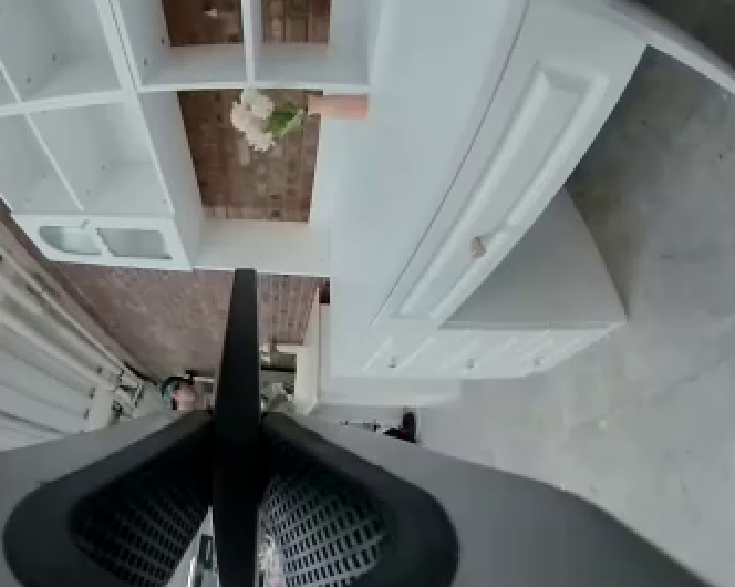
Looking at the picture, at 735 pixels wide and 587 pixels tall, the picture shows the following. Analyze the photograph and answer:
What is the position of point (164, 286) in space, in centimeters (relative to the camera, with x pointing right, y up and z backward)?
(-120.8, 1.9, -178.3)

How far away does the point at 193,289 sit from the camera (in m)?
1.818

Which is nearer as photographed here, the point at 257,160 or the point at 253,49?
the point at 253,49

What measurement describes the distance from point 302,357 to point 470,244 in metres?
1.850

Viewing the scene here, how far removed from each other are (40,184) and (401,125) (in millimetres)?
1221

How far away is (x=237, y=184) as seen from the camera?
3.819ft

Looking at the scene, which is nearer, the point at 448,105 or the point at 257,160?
the point at 448,105

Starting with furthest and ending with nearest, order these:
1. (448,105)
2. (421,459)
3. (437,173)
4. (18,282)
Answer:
(18,282)
(437,173)
(448,105)
(421,459)

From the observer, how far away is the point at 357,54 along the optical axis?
0.687m

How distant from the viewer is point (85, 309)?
6.624ft

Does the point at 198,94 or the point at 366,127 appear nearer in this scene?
the point at 366,127

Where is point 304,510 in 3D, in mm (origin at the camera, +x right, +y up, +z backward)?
(-13, -61, -87)

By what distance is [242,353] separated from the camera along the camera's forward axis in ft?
0.379

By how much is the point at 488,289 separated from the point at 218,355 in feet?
8.740

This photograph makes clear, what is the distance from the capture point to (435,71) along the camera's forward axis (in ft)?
1.247

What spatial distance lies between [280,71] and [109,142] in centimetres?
69.9

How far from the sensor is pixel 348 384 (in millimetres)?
1646

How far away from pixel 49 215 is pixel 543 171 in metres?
1.267

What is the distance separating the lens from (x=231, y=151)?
1.028 metres

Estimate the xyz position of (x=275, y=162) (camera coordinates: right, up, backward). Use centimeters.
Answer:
(-30.4, 46.3, -110.4)

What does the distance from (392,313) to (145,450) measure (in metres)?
0.623

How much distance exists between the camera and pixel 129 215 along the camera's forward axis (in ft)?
2.648

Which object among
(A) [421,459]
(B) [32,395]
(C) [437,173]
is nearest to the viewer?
(A) [421,459]
